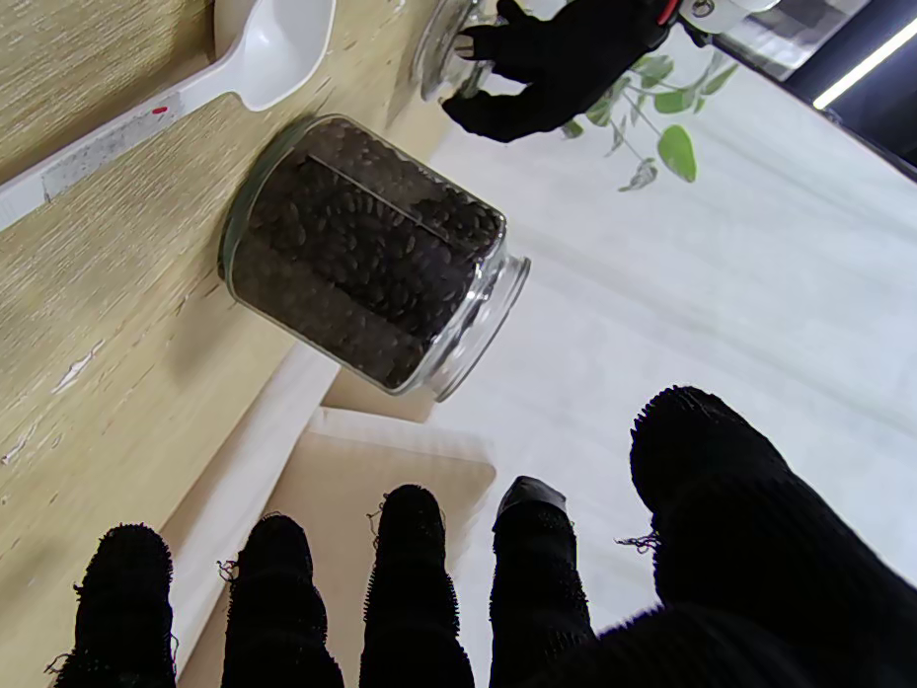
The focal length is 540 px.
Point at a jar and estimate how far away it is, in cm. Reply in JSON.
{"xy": [364, 258], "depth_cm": 25.4}
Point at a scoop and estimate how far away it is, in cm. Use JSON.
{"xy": [272, 33], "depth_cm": 17.4}
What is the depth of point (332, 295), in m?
0.259
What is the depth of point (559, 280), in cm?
75.2
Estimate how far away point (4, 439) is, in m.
0.192
